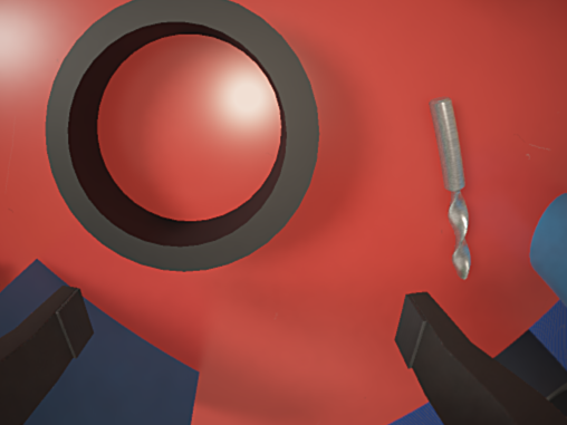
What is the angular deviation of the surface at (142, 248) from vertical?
about 90 degrees
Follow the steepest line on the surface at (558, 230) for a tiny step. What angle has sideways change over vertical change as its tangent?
about 8 degrees
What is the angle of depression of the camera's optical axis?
about 68 degrees
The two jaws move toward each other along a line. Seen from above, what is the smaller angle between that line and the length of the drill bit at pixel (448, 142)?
about 71 degrees
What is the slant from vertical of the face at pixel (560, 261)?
about 8 degrees
